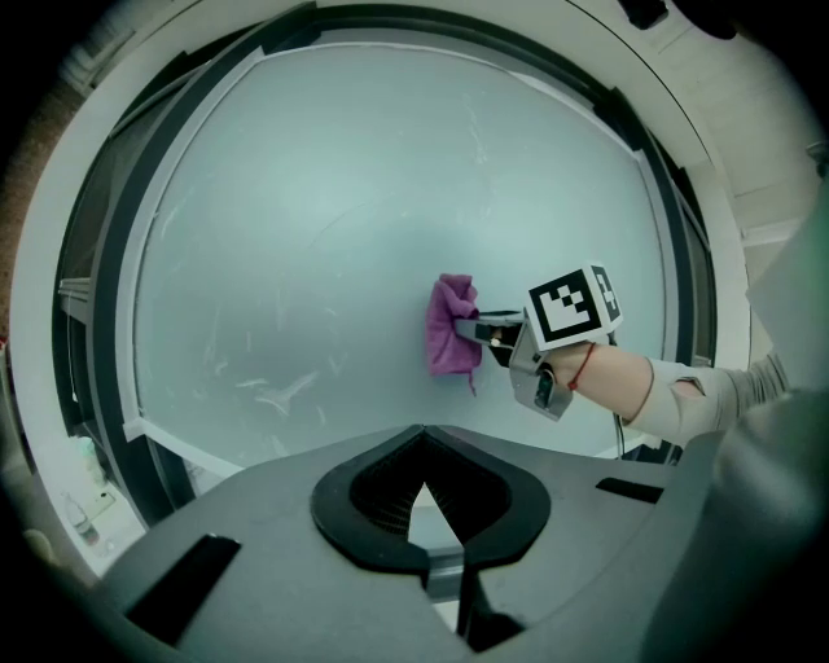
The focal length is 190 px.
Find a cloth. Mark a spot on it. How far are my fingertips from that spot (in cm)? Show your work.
Where the fingertips would meet: at (430, 420), depth: about 11.0 cm
Cloth: at (450, 326), depth: about 27.4 cm
Ahead = object depth - fingertip depth = 27.4 - 11.0 = 16.4 cm
Right of the fingertips: about 3.9 cm
Down from the fingertips: about -5.9 cm
Total distance = sqrt(ahead^2 + right^2 + down^2) = sqrt(16.4^2 + 3.9^2 + (-5.9)^2) = 17.9 cm
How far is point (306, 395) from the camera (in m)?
0.273
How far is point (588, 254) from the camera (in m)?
0.339
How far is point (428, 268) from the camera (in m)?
0.293
